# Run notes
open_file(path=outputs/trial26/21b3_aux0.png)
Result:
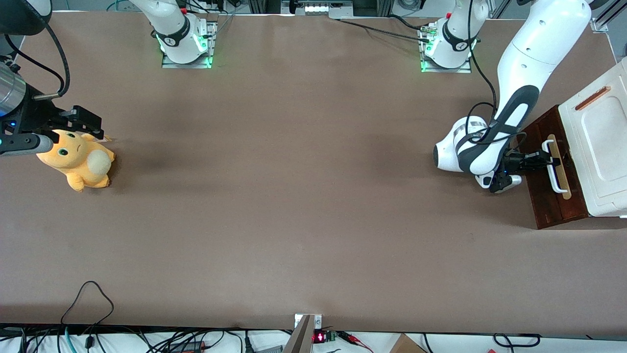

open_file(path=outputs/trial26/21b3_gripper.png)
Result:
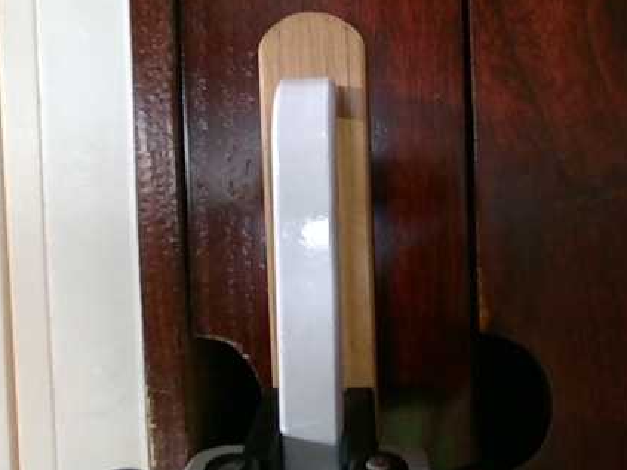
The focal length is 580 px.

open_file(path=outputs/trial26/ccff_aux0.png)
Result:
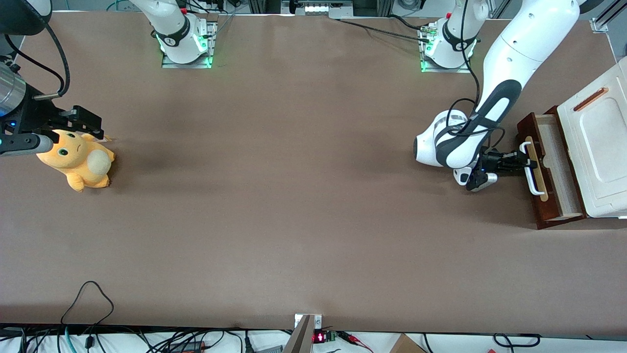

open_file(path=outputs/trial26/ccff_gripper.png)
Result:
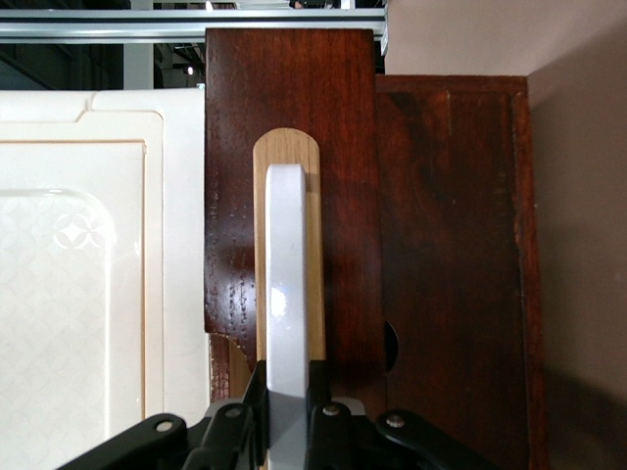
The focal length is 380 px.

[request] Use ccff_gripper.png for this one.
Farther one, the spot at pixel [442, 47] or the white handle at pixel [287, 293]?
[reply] spot at pixel [442, 47]
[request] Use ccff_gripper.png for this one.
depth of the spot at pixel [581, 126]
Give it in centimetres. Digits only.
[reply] 19.5
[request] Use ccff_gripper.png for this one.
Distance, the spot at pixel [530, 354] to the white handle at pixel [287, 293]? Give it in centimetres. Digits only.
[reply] 17.9
